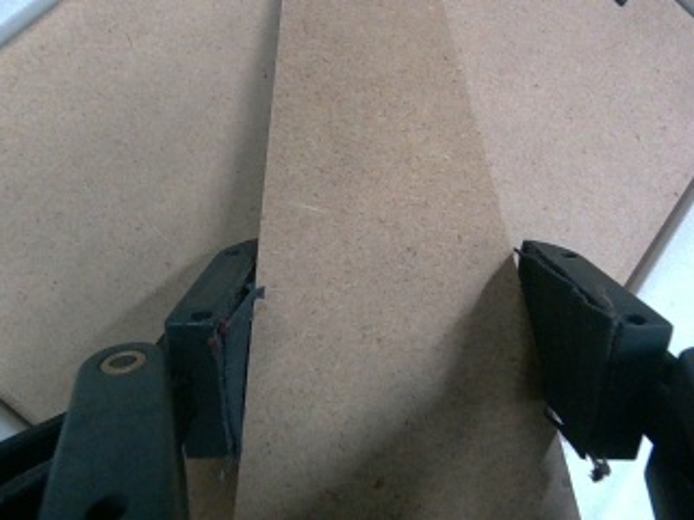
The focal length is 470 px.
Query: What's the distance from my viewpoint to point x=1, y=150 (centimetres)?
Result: 12
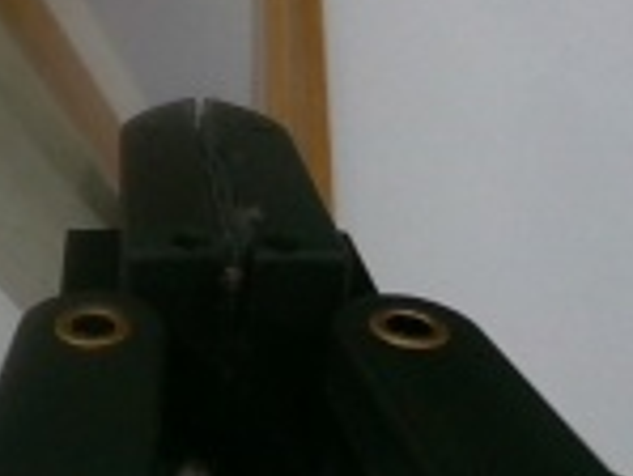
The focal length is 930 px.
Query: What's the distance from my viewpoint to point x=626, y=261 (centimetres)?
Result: 26
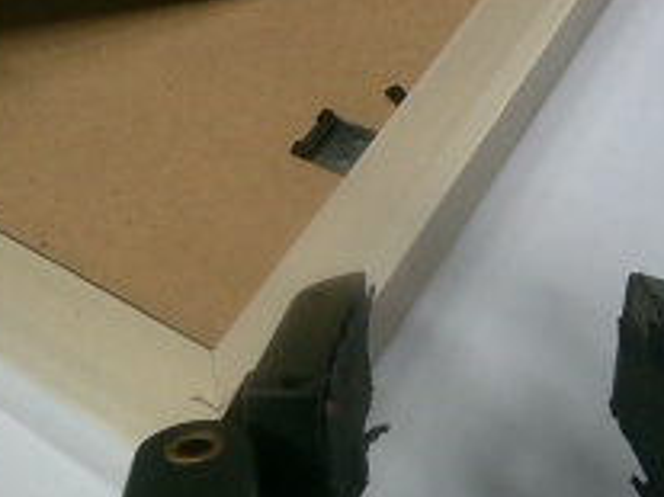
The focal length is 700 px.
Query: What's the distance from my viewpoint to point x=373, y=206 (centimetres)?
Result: 14
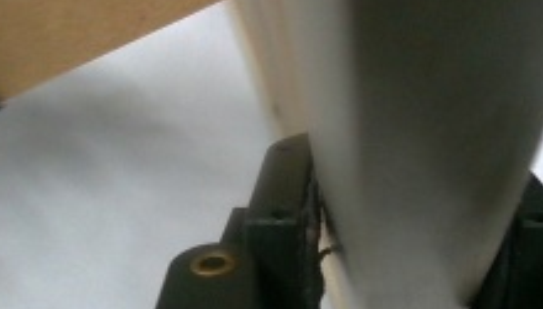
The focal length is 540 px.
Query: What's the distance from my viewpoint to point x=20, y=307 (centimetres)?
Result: 20
